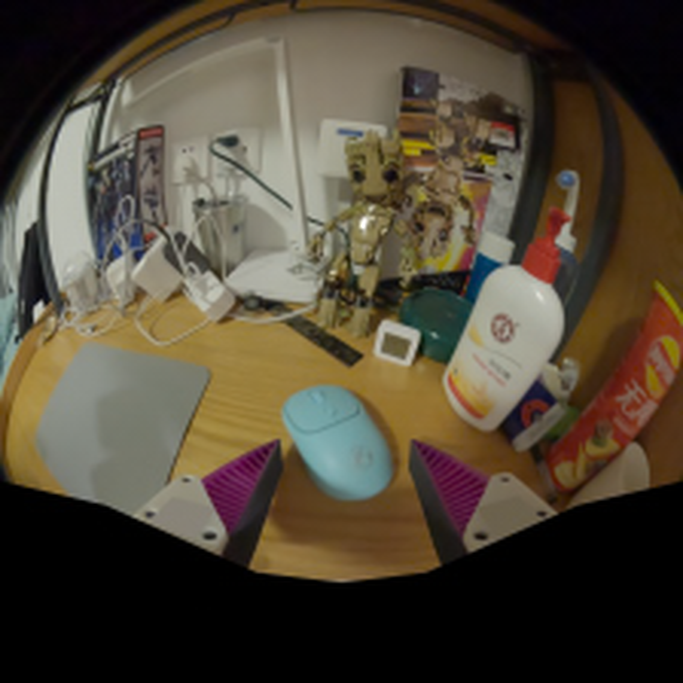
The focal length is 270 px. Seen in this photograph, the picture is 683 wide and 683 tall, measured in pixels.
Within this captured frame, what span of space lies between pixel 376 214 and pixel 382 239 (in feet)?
0.101

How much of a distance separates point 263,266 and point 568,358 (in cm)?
46.6

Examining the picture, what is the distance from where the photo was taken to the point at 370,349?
0.303 meters

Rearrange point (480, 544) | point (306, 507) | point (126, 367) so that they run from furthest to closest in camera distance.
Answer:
point (126, 367) > point (306, 507) > point (480, 544)

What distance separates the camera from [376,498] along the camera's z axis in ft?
0.571

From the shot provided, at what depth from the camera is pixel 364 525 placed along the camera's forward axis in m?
0.156

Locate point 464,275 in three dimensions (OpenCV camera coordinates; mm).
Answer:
(190, -100, 374)

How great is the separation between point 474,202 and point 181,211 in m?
0.495

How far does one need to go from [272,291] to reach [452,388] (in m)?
0.249

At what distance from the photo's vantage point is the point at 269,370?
26.5cm

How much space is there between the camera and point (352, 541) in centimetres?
14.6

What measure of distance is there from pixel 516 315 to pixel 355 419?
0.141 m

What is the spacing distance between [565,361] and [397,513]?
0.287 metres

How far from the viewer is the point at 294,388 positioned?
9.84 inches

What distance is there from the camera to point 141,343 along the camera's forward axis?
272 mm

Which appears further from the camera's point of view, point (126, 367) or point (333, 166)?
point (333, 166)

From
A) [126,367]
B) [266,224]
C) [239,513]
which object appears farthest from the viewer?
[266,224]

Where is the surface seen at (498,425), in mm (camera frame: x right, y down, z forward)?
(160, 87, 229)

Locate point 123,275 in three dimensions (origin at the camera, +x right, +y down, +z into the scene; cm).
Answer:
(-36.0, -10.7, 31.5)

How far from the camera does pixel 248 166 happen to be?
0.343 metres

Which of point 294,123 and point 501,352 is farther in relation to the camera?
point 294,123

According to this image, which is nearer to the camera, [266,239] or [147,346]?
[147,346]

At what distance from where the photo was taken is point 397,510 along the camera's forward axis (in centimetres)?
16.6
